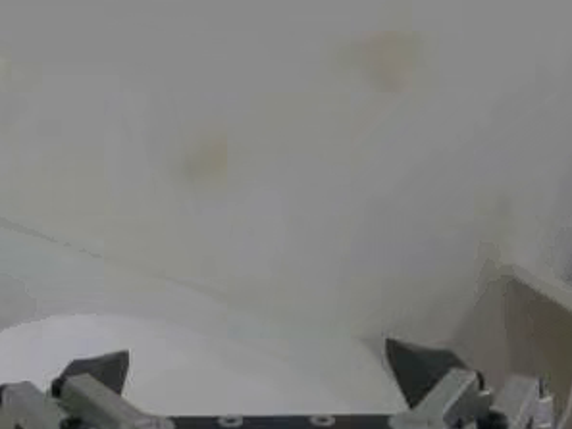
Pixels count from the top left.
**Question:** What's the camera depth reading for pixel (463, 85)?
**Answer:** Close to 783 mm.

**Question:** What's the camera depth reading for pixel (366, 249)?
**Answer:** Close to 794 mm.

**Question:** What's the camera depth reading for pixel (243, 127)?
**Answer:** Close to 734 mm.

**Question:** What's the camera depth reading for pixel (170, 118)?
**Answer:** Close to 713 mm.

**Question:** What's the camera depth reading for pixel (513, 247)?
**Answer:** Close to 837 mm.

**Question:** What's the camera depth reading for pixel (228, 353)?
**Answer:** Close to 556 mm.

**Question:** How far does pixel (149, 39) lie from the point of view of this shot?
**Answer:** Its depth is about 692 mm.

